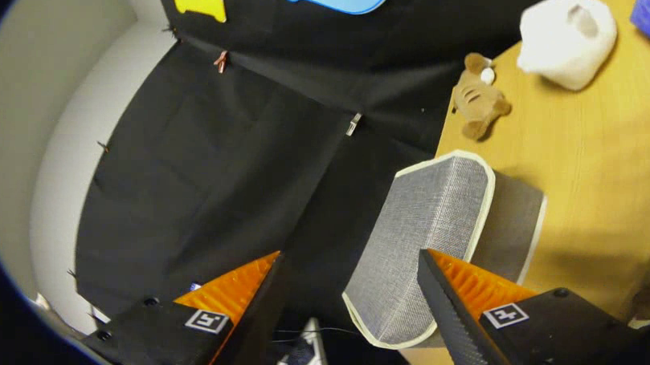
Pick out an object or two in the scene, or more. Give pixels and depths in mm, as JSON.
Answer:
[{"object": "box", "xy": [430, 237], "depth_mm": 254}]

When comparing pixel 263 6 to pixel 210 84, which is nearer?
pixel 263 6

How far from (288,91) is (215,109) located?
0.360m

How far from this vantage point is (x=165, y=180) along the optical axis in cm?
105.3

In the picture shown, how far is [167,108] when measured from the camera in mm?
1104

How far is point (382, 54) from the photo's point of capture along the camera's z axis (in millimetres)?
753

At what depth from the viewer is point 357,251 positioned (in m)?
1.032

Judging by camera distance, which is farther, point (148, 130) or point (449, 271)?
point (148, 130)

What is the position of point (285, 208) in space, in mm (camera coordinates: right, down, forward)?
(-160, 125, 1057)

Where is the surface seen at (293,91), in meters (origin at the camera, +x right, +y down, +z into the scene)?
(-0.151, -0.470, 1.126)

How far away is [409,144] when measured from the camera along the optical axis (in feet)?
3.520

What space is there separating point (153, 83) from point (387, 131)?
1265 mm

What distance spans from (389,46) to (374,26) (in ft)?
0.309

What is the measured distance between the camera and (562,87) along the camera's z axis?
0.275m

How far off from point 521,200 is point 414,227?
0.148 m

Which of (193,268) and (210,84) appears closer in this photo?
(193,268)

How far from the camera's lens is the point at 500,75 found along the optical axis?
483 mm

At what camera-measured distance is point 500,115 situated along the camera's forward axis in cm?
43.2
